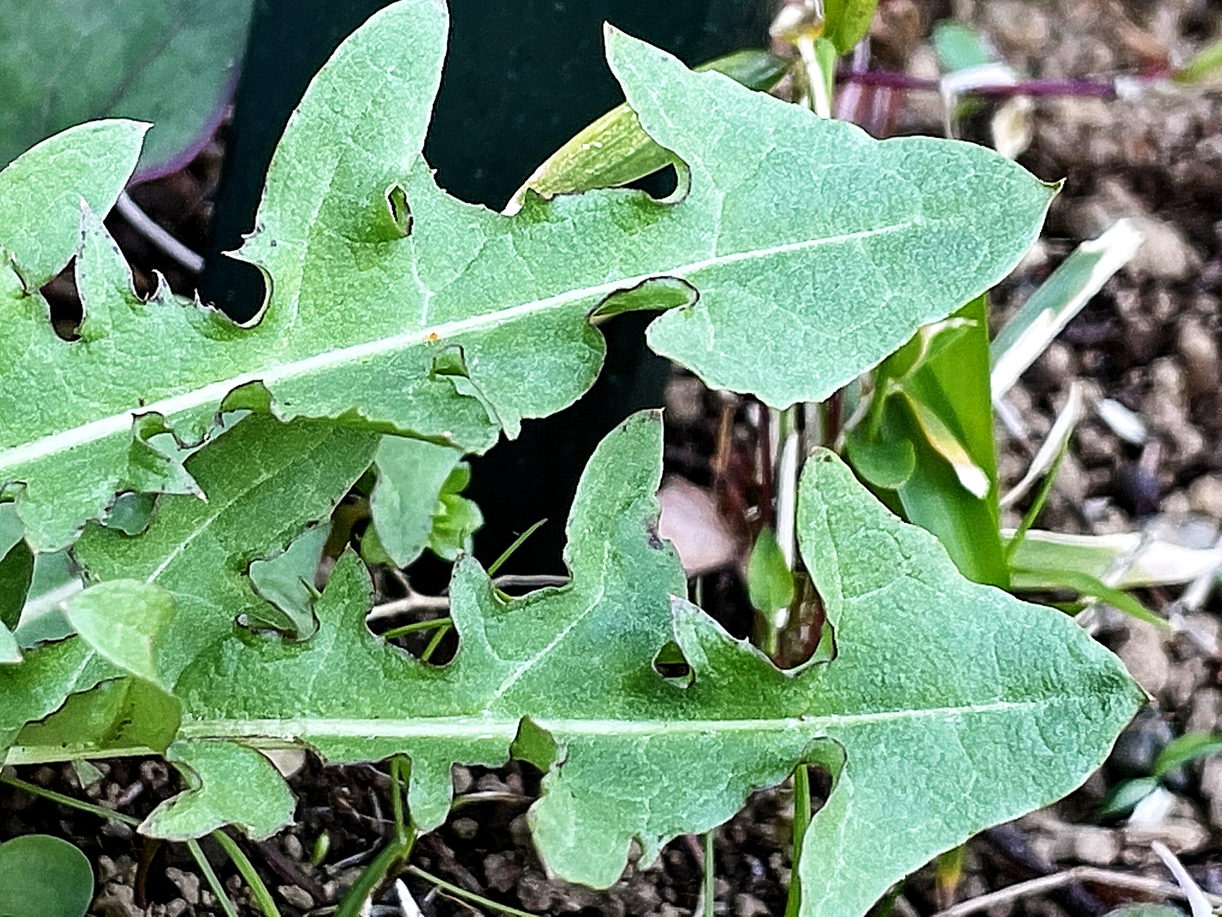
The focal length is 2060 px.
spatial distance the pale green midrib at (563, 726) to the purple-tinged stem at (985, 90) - 14.3 centimetres.
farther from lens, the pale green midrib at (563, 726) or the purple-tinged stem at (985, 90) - The purple-tinged stem.
